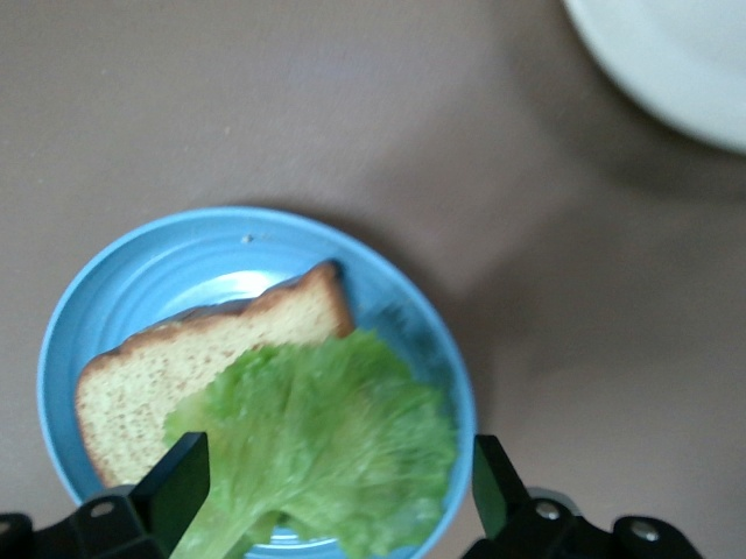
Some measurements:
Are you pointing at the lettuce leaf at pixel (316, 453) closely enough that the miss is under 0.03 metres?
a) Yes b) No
a
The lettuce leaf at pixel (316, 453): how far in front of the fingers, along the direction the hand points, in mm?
11 millimetres
